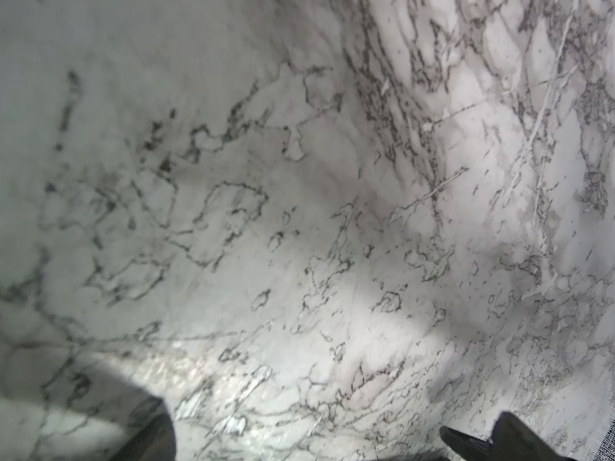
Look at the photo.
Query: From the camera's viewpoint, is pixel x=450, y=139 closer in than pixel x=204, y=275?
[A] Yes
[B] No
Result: B
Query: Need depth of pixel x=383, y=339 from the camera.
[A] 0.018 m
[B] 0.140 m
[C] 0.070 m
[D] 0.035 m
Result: B
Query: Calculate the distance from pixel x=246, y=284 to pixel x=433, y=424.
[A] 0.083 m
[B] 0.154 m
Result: B
